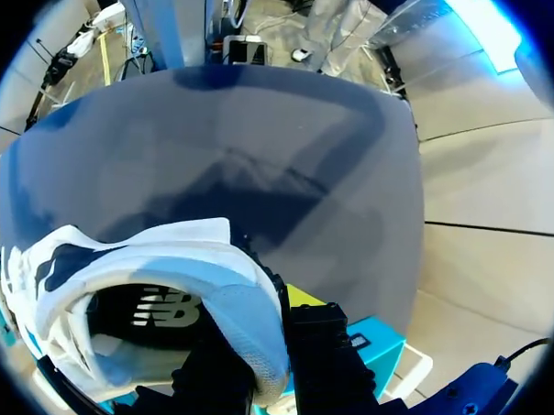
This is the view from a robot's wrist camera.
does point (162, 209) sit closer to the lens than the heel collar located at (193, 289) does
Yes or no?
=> no
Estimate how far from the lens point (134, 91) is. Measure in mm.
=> 276 millimetres
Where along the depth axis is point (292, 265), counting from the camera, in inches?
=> 14.6 inches
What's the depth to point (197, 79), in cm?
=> 31.5 centimetres
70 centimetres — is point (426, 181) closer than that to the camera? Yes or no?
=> no
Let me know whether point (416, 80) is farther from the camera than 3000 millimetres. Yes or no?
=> no
